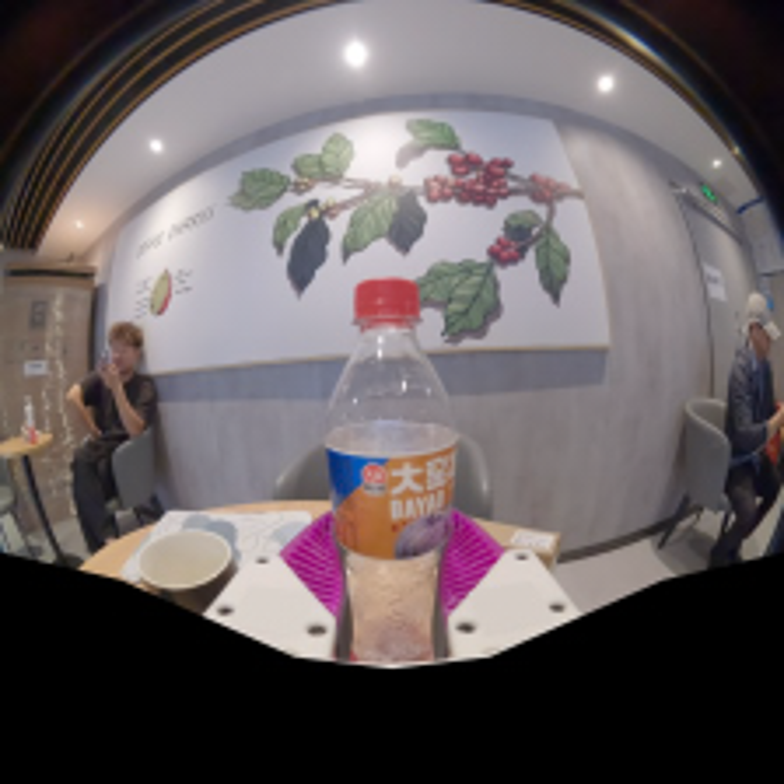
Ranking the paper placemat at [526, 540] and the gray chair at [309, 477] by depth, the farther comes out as the gray chair.
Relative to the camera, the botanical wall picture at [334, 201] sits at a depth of 109.1 centimeters.
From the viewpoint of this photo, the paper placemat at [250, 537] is 34.0 centimeters away.
